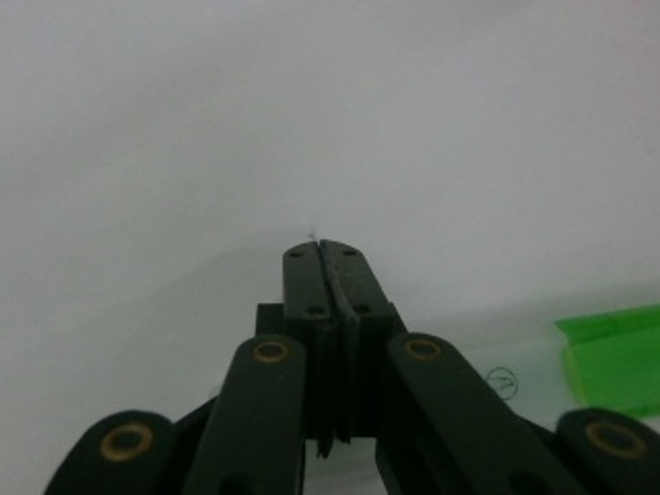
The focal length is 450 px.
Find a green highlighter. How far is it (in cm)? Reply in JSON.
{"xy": [642, 353], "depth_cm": 9.9}
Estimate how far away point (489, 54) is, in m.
0.13
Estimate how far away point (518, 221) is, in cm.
12.1
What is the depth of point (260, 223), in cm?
12.3
